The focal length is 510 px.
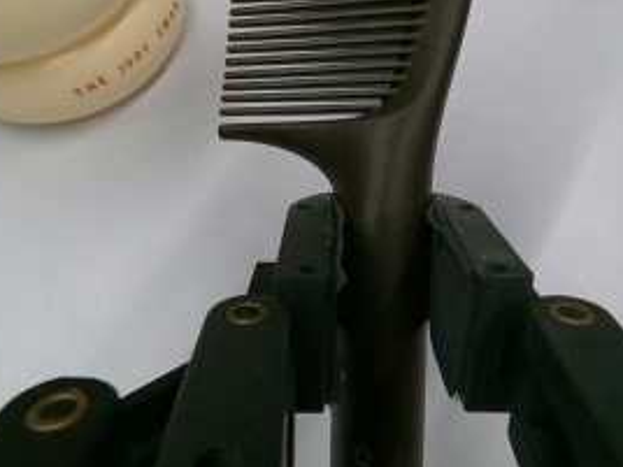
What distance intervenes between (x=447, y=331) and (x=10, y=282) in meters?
0.157

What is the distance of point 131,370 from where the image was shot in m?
0.164

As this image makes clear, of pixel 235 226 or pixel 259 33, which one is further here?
pixel 235 226

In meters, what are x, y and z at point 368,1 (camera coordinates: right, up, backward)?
(0.010, 0.041, -0.089)

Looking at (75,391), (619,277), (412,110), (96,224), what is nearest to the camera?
(75,391)

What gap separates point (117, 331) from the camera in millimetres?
169

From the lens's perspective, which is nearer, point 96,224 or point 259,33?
point 259,33

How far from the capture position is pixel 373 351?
0.093 metres

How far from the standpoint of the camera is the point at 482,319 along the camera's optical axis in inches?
2.96

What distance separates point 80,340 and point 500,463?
0.450ft

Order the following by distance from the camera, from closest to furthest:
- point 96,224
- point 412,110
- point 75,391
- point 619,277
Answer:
1. point 75,391
2. point 412,110
3. point 619,277
4. point 96,224

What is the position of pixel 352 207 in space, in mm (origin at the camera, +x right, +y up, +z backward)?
(8, 5, -92)

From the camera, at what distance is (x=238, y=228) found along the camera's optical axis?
179 millimetres

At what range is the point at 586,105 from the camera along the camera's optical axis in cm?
18.6

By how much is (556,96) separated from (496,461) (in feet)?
0.441

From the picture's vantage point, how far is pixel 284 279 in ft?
0.250

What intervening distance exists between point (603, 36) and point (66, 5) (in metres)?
0.197

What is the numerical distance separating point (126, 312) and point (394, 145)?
120 mm

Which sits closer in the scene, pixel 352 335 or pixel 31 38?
pixel 352 335

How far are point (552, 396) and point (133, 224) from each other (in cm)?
15.6

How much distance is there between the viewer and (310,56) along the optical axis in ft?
0.299

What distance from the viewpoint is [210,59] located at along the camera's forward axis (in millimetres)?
209

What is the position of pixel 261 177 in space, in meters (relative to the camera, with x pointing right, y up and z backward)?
(-0.018, 0.020, -0.186)
